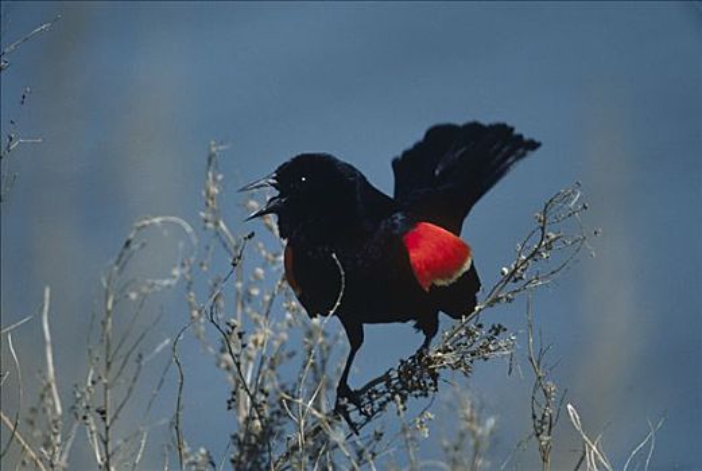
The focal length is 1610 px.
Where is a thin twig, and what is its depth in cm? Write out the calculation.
Position in the image: (50, 354)
Edges: (45, 287), (57, 416)
Apparent span = sqrt((57 - 45)^2 + (416 - 287)^2) = 130 px
Actual span ≈ 5.4 cm
Distance from the camera = focal length * actual span / apparent span = 1610 * 5.4 / 130 = 66.9 cm
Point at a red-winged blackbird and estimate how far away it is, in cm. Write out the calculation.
Position in the image: (387, 230)
Edges: (295, 292), (530, 139)
Apparent span = sqrt((530 - 295)^2 + (292 - 139)^2) = 280 px
Actual span ≈ 13.7 cm
Distance from the camera = focal length * actual span / apparent span = 1610 * 13.7 / 280 = 78.8 cm
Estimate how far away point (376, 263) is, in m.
0.775
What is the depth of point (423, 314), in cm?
78.8
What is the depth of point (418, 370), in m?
0.739
